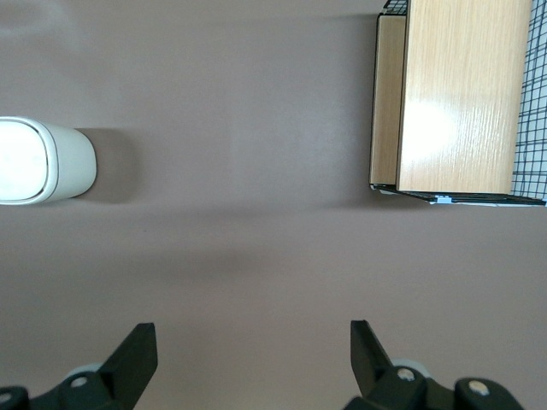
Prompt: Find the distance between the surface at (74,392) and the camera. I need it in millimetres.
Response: The camera is 90 mm from the surface at (74,392).

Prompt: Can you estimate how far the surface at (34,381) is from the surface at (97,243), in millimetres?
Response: ~323 mm

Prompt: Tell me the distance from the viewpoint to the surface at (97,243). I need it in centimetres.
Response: 63.0 cm, roughly.

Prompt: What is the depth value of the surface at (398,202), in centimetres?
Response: Maybe 61.4 cm.

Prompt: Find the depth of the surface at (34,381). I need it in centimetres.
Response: Looks like 66.5 cm.

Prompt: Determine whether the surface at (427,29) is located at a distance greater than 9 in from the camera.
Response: Yes.

